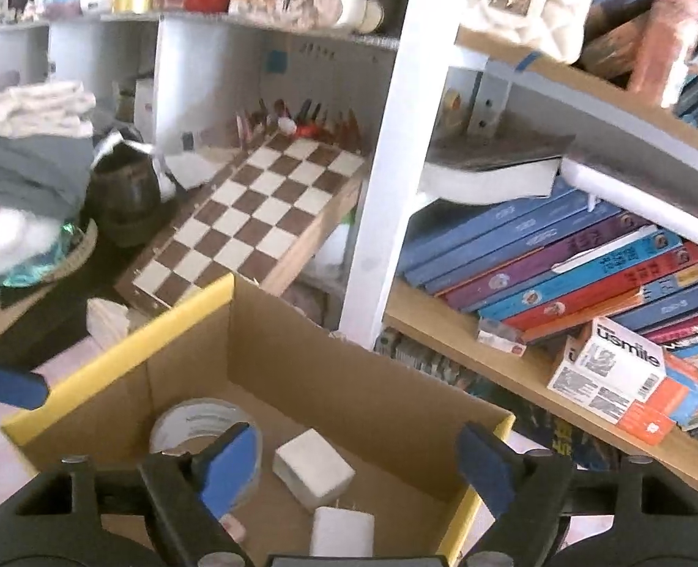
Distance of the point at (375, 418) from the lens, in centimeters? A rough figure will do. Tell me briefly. Measured from the camera, the point at (375, 418) is 34 cm away.
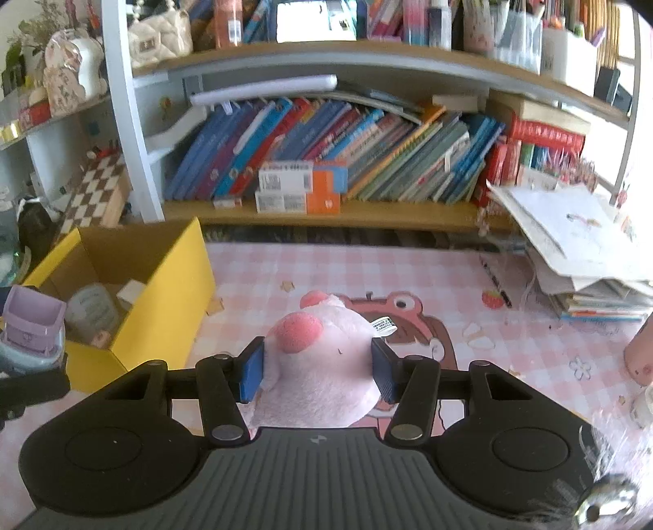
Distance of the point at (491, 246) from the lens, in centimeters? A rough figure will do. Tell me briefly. Measured from the camera, the point at (491, 246) is 58 cm away.
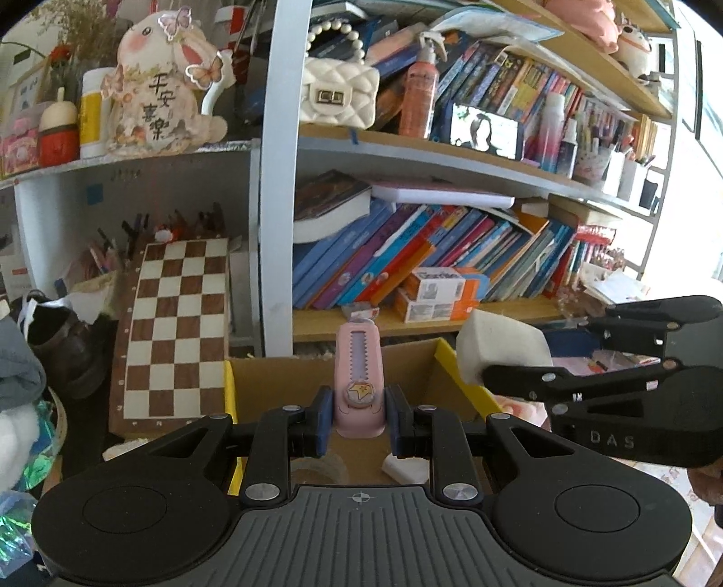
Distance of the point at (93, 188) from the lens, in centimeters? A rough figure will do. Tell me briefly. Measured from the camera, the point at (93, 188) is 50 cm away.
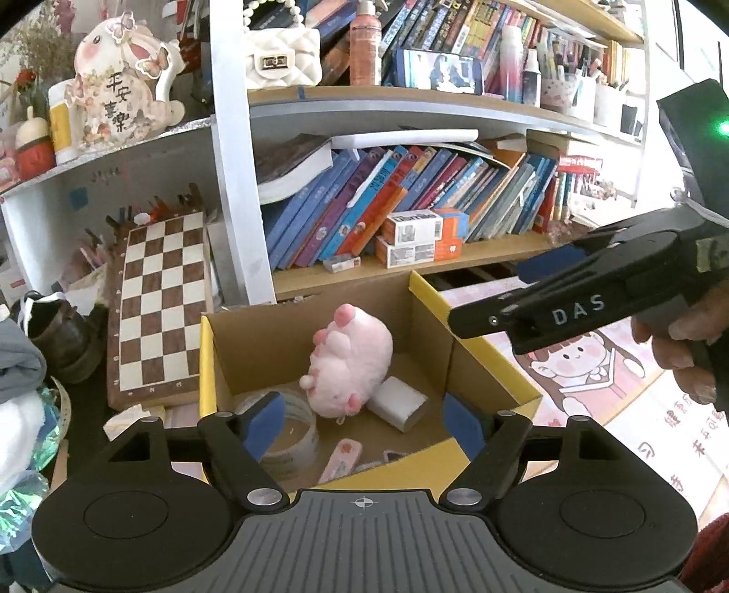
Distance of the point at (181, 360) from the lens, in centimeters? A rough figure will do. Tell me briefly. Measured from the camera, the point at (181, 360) is 35 cm away.
